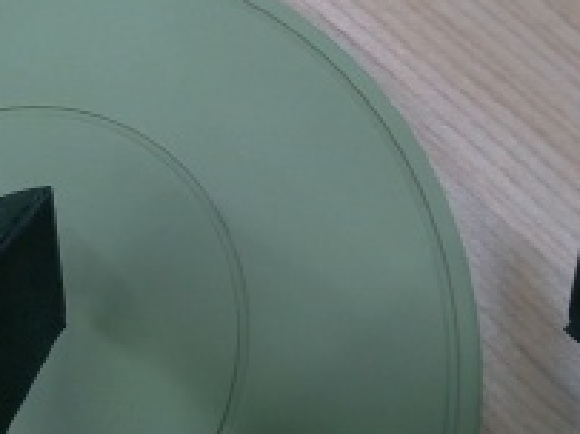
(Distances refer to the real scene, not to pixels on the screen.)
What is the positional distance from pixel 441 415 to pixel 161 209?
5.9cm

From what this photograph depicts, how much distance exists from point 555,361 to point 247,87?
0.251 ft

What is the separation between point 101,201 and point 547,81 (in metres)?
0.092

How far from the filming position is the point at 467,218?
123 millimetres

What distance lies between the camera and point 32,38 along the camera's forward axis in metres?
0.122

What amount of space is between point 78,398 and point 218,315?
0.028 m

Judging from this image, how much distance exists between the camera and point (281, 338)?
10.7 centimetres

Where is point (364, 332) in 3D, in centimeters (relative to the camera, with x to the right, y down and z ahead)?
(1.2, 1.9, 10.7)

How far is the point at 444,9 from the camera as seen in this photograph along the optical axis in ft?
0.434

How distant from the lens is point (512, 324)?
4.68 inches

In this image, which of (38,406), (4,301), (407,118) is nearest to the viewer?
(4,301)

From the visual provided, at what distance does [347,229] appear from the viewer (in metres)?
0.111

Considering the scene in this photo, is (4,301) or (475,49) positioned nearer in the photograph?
(4,301)

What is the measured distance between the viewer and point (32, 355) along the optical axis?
0.081 metres

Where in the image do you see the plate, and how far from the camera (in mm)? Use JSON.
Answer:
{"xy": [87, 121], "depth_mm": 117}

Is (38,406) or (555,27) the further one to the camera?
(555,27)

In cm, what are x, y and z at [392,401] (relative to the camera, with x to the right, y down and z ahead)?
(1.7, 3.0, 10.5)

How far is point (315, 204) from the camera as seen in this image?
0.367ft
